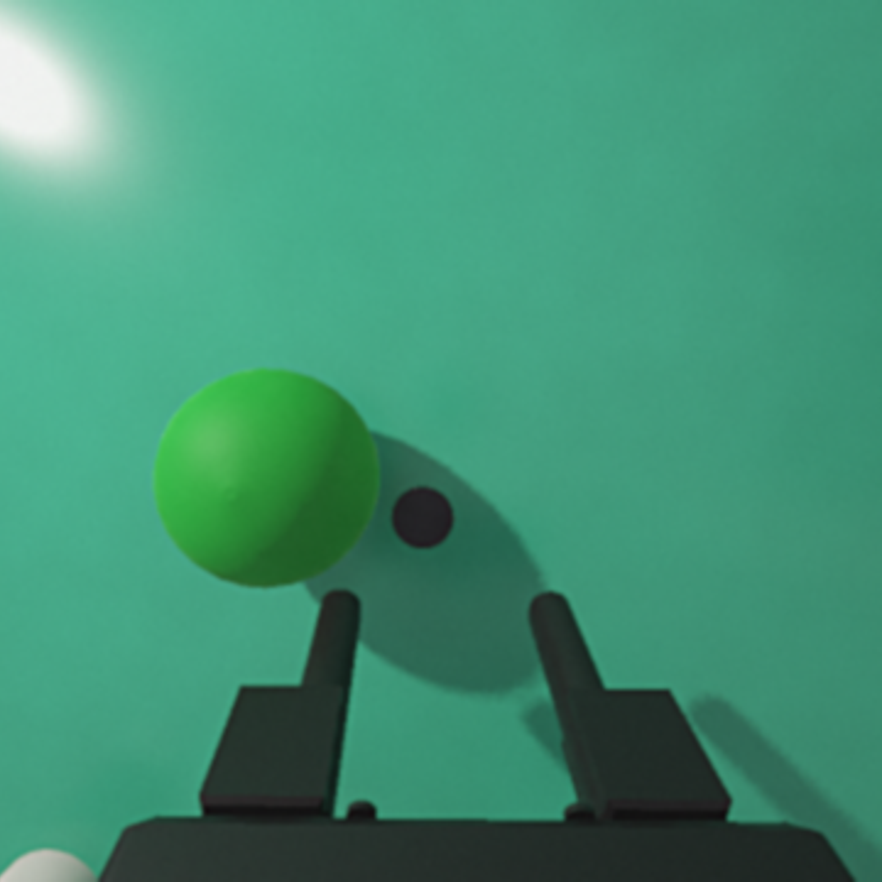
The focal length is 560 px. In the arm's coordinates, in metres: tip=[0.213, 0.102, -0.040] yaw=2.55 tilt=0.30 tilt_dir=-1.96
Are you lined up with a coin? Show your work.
Coin: at (422, 518)
Where the gripper would land: (445, 560)
Gap right in the picture ~ -0.008 m
Gap up in the picture ~ 0.015 m
Picture right, in the arm's axes = (cos(yaw), sin(yaw)) = (cos(2.55), sin(2.55)) = (-0.830, 0.558)
Picture up, in the arm's axes = (-sin(yaw), cos(yaw)) = (-0.558, -0.830)
Move = gap right * picture right + gap up * picture up = -0.008 * (-0.830, 0.558) + 0.015 * (-0.558, -0.830) = (-0.002, -0.017) m
Target = tip + move = (0.213, 0.102) + (-0.002, -0.017) = (0.211, 0.085) m
Distance to move = sqrt((-0.002)**2 + (-0.017)**2) = 0.017 m
Lined up (within 0.02 m)? 0.017 < 0.02, so yes
